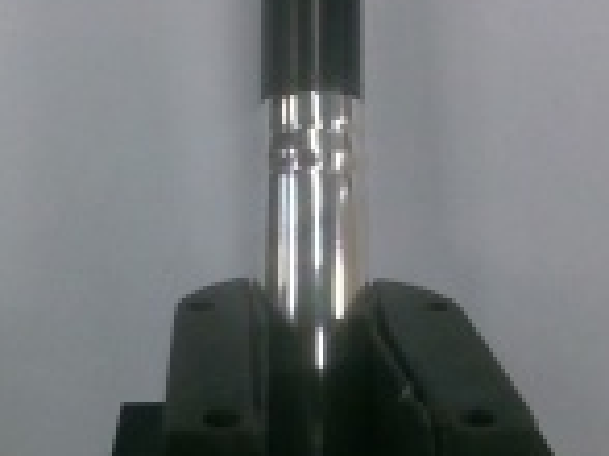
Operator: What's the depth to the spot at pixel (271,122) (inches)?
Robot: 3.6 in
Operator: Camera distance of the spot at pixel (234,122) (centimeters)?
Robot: 12.9 cm
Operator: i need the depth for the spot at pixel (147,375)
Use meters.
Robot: 0.122 m
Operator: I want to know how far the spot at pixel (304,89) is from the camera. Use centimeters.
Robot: 8.9 cm
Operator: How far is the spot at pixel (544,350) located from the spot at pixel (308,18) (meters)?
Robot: 0.059 m
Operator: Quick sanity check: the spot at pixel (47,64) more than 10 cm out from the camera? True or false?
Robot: true
